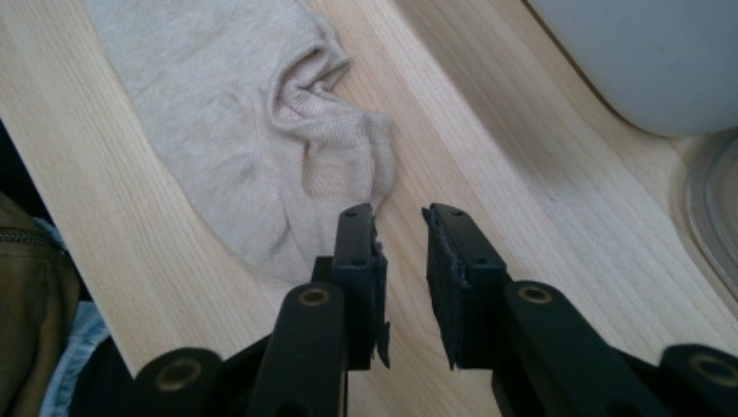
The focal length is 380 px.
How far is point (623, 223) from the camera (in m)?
0.148
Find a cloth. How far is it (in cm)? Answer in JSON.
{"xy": [275, 153], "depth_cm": 15.9}
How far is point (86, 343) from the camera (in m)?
0.222
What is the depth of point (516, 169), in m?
0.153
